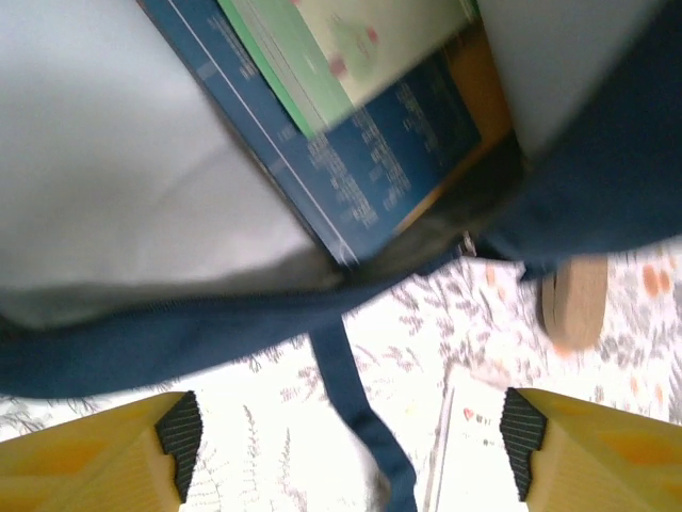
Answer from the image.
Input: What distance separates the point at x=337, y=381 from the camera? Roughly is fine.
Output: Along the camera's viewing axis, the point at x=337, y=381 is 24 centimeters out.
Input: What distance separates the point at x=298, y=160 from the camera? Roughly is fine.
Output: Along the camera's viewing axis, the point at x=298, y=160 is 19 centimeters out.
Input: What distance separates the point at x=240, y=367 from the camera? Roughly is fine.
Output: Along the camera's viewing axis, the point at x=240, y=367 is 21 centimeters out.
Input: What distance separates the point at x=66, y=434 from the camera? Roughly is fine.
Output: Along the camera's viewing axis, the point at x=66, y=434 is 7 centimeters out.
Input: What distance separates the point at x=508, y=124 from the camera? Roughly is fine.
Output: Along the camera's viewing axis, the point at x=508, y=124 is 26 centimeters out.
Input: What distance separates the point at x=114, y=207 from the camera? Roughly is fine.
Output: Along the camera's viewing axis, the point at x=114, y=207 is 18 centimeters out.
